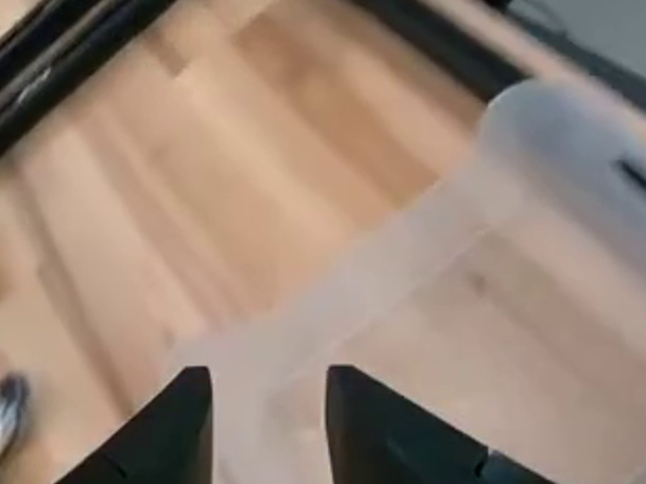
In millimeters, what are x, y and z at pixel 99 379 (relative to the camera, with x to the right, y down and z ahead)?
(-124, 77, 360)

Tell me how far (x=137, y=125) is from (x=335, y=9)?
5.56 inches

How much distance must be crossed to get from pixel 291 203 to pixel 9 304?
0.19 metres

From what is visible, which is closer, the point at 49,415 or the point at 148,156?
the point at 49,415

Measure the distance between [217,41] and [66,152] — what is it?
12.4 cm

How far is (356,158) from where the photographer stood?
377 mm

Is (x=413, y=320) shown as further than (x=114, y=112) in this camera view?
No

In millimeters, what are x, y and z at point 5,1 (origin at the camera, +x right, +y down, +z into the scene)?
(-252, -193, 515)

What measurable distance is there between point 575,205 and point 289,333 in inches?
5.71

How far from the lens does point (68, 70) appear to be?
452mm

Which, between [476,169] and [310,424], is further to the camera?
[476,169]

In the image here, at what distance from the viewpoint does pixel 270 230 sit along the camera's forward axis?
1.221 ft

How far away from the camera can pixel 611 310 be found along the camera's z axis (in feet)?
1.03

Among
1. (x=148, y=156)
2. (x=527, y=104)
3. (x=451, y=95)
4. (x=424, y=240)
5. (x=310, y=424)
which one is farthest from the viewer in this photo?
(x=148, y=156)

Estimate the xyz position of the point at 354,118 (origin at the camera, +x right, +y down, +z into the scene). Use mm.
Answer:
(16, -68, 387)

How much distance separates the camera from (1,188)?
0.44 metres

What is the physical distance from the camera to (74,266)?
0.40m

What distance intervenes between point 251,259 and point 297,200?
0.04 m

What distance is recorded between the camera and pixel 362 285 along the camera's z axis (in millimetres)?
346

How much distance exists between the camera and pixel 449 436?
8.1 cm

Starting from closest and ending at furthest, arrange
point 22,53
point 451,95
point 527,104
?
point 527,104 < point 451,95 < point 22,53

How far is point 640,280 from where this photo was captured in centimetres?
31.3

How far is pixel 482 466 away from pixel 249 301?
0.953ft
